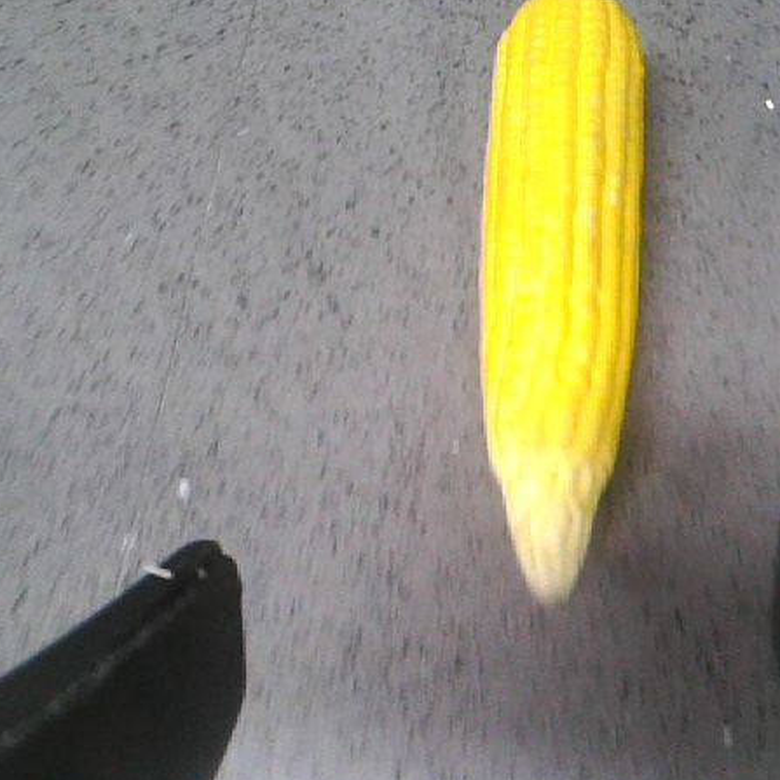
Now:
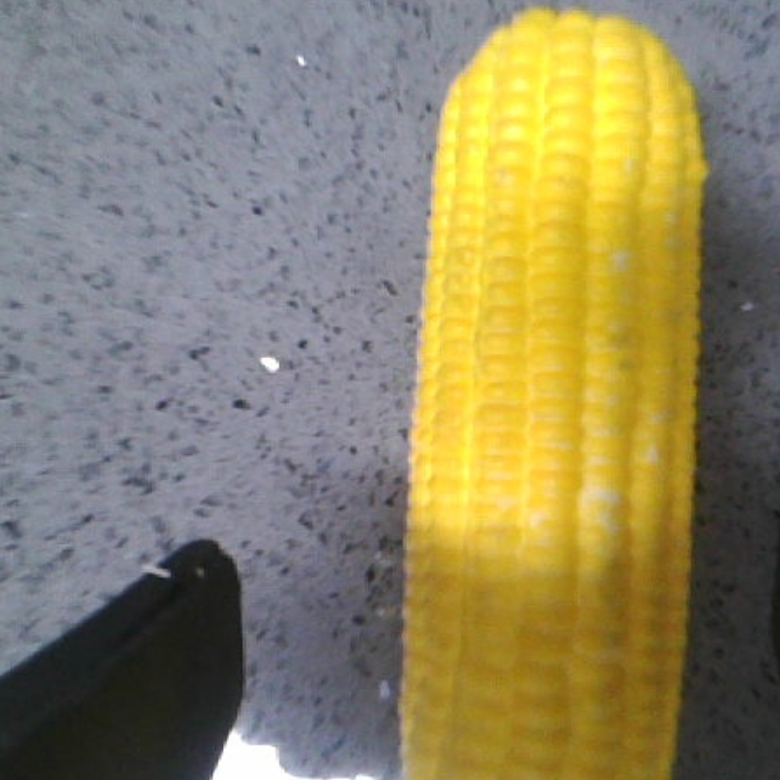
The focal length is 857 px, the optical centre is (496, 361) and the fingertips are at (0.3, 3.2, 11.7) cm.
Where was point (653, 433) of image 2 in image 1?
[614, 189]
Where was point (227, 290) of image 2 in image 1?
[366, 171]
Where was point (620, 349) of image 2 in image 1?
[595, 142]
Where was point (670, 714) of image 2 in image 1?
[626, 334]
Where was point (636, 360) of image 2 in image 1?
[603, 149]
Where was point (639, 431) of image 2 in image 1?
[606, 185]
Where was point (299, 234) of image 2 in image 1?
[408, 140]
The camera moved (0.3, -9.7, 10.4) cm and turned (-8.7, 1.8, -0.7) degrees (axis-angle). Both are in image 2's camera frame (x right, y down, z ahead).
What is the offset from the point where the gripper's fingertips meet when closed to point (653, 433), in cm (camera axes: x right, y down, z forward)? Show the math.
Match in image 1: (614, 189)
Lens distortion: small
Without the rotation = (614, 189) rotated by (8.7, -1.8, 0.7) degrees = (594, 51)
Disparity in y = 51 - 433 = -382 px
Pixels from centre = 51 - 361 = -310 px
Depth = (focal length * move down - pixels from centre * move ahead) / disparity = (857 * (-9.7) - (-310) * 10.4) / (-382) = (-8312.9 - (-3224)) / (-382) = -5088.9 / (-382) = 13.3 cm
Right of the camera = (x - centre x) * depth / focal length = (653 - 496) * 13.3 / 857 = 2.4 cm
Down from the camera = (y - centre y) * depth / focal length = (433 - 361) * 13.3 / 857 = 1.1 cm
From the fingertips = (right, down, depth) - fingertips = (2.4, 1.1, 13.3) - (0.3, 3.2, 11.7) = (2.1, -2.1, 1.6) cm
Between the fingers? no
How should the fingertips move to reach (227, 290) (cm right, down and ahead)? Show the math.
Match in image 1: (366, 171)
Lens distortion: small
Without the rotation = (366, 171) rotated by (8.7, -1.8, 0.7) degrees = (335, 25)
Disparity in y = 25 - 290 = -265 px
Pixels from centre = 25 - 361 = -336 px
Depth = (focal length * move down - pixels from centre * move ahead) / disparity = (857 * (-9.7) - (-336) * 10.4) / (-265) = (-8312.9 - (-3494.4)) / (-265) = -4818.5 / (-265) = 18.2 cm
Right of the camera = (x - centre x) * depth / focal length = (227 - 496) * 18.2 / 857 = -5.7 cm
Down from the camera = (y - centre y) * depth / focal length = (290 - 361) * 18.2 / 857 = -1.5 cm
From the fingertips = (right, down, depth) - fingertips = (-5.7, -1.5, 18.2) - (0.3, 3.2, 11.7) = (-6.0, -4.7, 6.5) cm
Between the fingers? no
